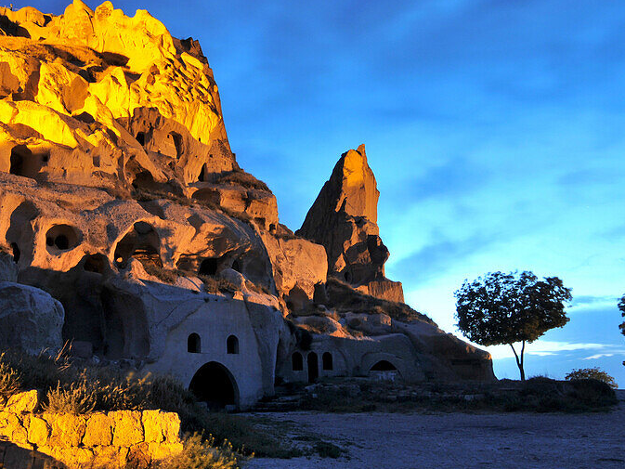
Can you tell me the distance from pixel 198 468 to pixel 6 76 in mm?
36334

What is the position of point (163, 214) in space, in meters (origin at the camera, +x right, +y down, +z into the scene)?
(-7.68, -1.00, 28.32)

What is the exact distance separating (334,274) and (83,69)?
3341 centimetres

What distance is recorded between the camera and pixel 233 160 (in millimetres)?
53217

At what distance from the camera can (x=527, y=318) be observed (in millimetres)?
40776

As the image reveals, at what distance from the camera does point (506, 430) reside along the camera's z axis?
1545 cm

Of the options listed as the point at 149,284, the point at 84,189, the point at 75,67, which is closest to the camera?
the point at 149,284

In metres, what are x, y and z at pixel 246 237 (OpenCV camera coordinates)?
(-3.83, 0.15, 32.04)

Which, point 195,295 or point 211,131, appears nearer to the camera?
point 195,295

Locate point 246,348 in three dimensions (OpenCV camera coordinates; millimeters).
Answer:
(-2984, 5072, 25048)

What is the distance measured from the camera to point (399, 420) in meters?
18.1

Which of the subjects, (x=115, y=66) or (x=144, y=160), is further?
(x=115, y=66)

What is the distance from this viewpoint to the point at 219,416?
1337 centimetres

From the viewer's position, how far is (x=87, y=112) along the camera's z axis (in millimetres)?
36683

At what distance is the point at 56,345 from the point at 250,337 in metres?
13.7

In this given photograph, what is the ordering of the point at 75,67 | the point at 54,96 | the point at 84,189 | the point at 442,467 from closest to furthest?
the point at 442,467, the point at 84,189, the point at 54,96, the point at 75,67

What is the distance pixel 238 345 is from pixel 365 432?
10.4 metres

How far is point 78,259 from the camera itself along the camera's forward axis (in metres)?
23.3

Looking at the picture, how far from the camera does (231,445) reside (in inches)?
400

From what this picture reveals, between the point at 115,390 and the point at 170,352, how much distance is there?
14.2 m

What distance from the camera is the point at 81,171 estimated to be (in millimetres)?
28814

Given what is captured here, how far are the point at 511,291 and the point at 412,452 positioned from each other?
33196 millimetres

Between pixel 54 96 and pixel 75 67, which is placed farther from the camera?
pixel 75 67
